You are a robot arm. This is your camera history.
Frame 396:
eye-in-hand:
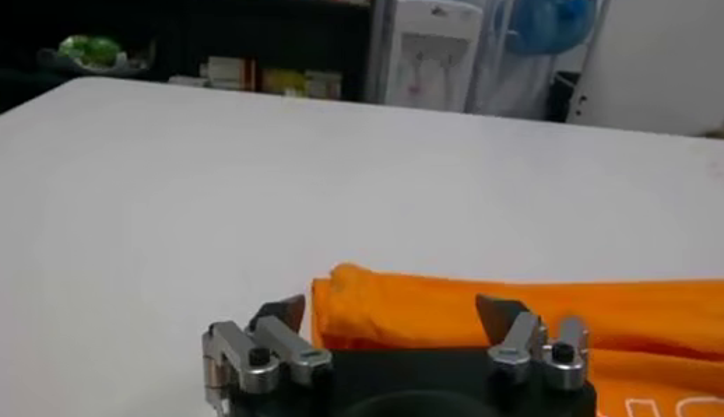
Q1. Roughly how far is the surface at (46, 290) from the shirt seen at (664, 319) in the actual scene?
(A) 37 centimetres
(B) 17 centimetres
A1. (A) 37 centimetres

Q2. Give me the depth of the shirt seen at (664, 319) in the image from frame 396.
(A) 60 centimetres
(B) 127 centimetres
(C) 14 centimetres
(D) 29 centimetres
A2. (D) 29 centimetres

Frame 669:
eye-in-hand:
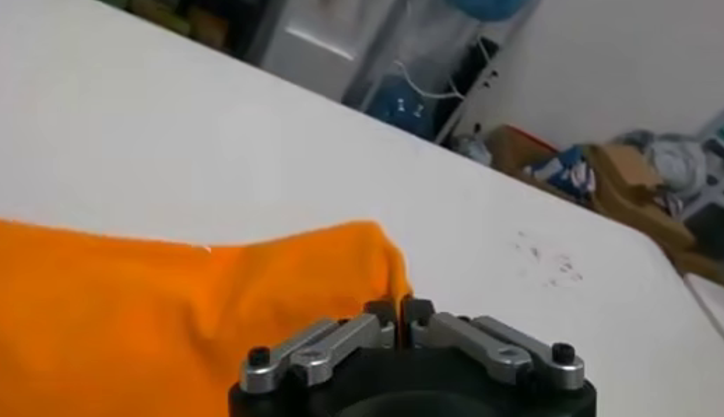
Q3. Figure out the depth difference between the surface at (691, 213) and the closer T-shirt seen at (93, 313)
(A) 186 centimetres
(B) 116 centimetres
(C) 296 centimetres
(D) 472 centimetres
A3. (A) 186 centimetres

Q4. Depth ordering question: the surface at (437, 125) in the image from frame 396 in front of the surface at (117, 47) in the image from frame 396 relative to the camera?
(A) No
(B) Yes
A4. (B) Yes

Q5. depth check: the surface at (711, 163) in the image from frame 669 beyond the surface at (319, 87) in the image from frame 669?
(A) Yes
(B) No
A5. (A) Yes

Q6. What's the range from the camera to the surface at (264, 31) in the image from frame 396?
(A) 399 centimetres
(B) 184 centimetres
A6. (B) 184 centimetres

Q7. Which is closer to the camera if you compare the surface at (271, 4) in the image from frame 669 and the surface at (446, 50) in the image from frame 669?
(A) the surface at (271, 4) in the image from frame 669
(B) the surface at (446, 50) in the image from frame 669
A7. (A) the surface at (271, 4) in the image from frame 669

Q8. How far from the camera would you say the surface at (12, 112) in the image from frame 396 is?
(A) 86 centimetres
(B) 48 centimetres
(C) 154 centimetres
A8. (B) 48 centimetres

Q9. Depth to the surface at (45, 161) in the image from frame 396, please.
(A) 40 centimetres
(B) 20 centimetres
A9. (A) 40 centimetres

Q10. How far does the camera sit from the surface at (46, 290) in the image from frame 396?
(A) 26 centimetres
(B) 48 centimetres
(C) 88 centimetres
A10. (A) 26 centimetres

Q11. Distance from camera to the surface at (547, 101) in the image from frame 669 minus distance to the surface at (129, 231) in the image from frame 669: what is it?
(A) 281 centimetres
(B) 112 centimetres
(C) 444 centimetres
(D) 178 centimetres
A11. (D) 178 centimetres

